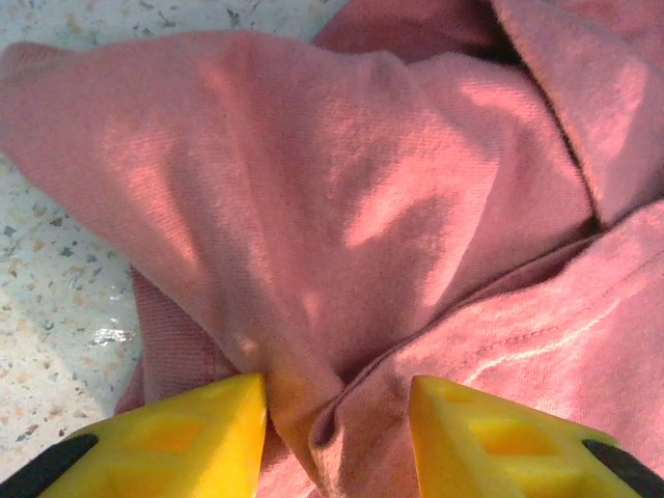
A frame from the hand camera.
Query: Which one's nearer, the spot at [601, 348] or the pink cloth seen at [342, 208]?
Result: The pink cloth seen at [342, 208], it seems.
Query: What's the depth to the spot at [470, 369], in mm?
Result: The camera is 101 millimeters from the spot at [470, 369].
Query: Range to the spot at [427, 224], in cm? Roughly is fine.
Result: 9 centimeters.
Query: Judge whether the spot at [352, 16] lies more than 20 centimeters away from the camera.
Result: No
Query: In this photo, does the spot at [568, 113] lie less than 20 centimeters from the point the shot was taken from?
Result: Yes
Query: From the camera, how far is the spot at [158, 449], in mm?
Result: Around 70 millimeters.
